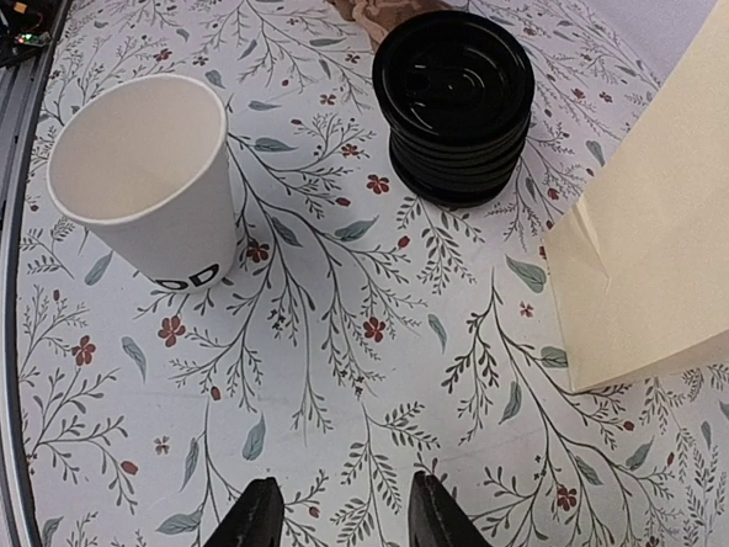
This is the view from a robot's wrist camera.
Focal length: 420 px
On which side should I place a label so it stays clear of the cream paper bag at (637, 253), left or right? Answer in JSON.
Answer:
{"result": "left"}
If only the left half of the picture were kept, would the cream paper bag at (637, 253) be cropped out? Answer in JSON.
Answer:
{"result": "yes"}
